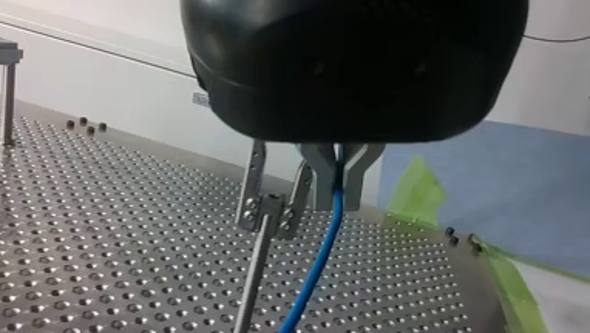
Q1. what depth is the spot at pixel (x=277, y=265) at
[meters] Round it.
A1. 0.42 meters

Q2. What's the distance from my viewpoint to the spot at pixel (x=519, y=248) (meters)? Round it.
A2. 0.71 meters

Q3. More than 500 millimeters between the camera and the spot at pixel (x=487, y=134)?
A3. Yes

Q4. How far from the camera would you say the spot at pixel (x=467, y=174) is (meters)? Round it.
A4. 0.87 meters

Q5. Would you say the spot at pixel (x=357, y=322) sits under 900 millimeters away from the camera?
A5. Yes

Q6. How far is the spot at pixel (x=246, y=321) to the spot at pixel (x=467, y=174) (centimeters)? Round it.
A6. 71 centimeters

